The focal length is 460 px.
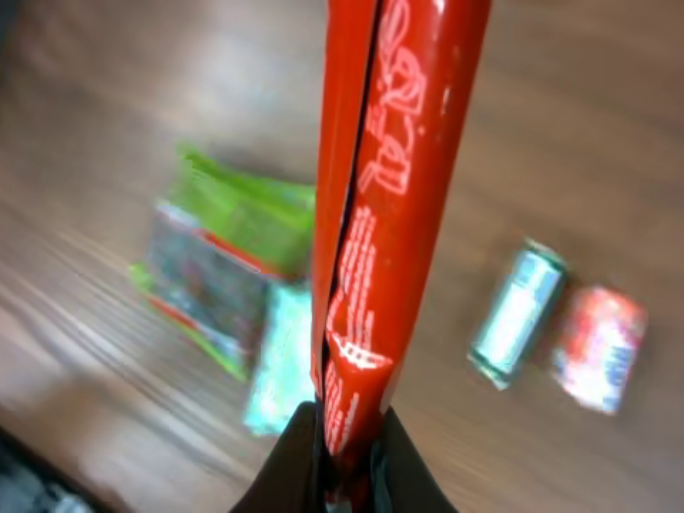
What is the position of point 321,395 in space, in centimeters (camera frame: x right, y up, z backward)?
(-0.3, -2.4, -7.9)

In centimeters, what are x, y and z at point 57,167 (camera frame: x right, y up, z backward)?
(-29.5, 9.3, -48.0)

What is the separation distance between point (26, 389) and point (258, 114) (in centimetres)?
36.7

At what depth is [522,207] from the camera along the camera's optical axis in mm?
366

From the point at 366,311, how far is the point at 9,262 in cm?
55.0

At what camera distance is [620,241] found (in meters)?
0.35

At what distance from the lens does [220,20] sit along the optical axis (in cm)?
44.3

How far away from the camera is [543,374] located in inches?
13.95

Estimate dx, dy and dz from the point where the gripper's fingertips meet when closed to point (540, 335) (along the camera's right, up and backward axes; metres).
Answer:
(0.154, -0.027, -0.262)

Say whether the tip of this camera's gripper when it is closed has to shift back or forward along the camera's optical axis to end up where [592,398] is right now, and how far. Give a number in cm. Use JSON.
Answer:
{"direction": "forward", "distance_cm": 20.3}

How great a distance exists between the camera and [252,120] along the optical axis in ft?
1.41

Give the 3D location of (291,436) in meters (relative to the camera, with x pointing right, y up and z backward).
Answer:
(-0.008, -0.029, -0.075)

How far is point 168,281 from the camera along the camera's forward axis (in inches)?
15.74

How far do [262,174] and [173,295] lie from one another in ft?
0.44

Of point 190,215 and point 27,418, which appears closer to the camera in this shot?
point 190,215

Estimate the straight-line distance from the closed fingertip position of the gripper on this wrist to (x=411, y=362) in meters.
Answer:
0.29

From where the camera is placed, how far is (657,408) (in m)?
0.33

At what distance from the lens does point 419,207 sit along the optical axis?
0.06 m

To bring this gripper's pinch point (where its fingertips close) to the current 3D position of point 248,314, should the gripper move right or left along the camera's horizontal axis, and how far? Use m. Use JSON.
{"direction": "left", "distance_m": 0.080}

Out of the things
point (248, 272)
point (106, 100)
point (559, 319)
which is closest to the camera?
point (559, 319)

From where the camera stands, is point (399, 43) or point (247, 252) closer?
point (399, 43)

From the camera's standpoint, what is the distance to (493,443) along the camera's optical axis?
360mm

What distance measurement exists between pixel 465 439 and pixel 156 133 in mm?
396

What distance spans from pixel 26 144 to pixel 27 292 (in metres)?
0.16

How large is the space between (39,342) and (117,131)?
23.0cm

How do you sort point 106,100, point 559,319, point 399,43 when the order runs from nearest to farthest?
point 399,43 < point 559,319 < point 106,100
